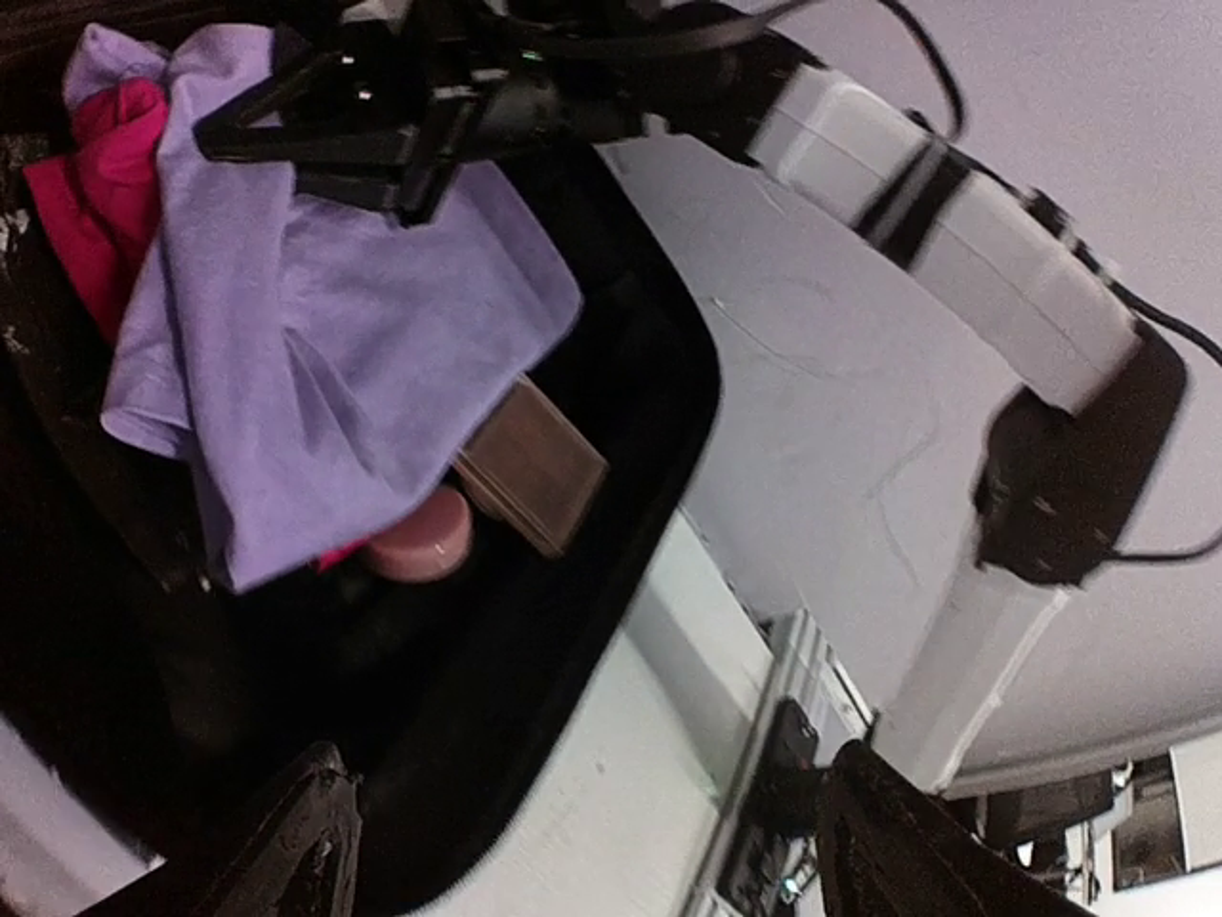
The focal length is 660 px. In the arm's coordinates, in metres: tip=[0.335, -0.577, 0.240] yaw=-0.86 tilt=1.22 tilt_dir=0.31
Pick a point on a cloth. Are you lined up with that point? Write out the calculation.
Cloth: at (325, 363)
Spot straight below the gripper: (238, 778)
Gap right in the picture ≈ -0.020 m (measured parallel to the ground, though from here the point appears right of the landing spot)
Gap up in the picture ≈ 0.145 m
Picture right, in the arm's axes = (cos(yaw), sin(yaw)) = (cos(-0.86), sin(-0.86)) = (0.652, -0.758)
Picture up, in the arm's axes = (-sin(yaw), cos(yaw)) = (0.758, 0.652)
Move = gap right × picture right + gap up × picture up = -0.020 × (0.652, -0.758) + 0.145 × (0.758, 0.652) = (0.097, 0.110) m
Goal = tip + move = (0.335, -0.577) + (0.097, 0.110) = (0.432, -0.467) m
Distance to move = √(0.097² + 0.110²) = 0.147 m
Lined up (within 0.02 m)? 0.147 ≥ 0.02, so no
